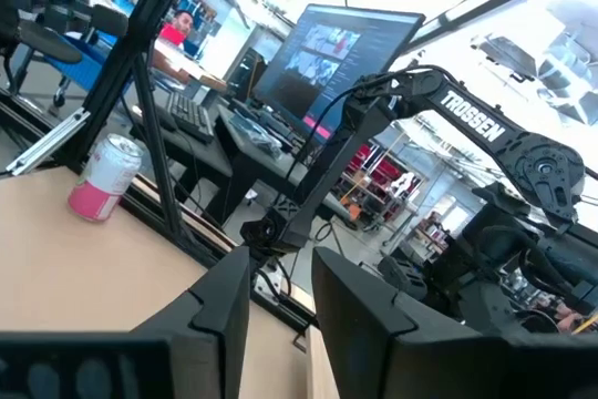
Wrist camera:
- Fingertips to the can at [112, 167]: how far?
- ~435 millimeters
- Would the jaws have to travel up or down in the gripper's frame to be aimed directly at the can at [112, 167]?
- down
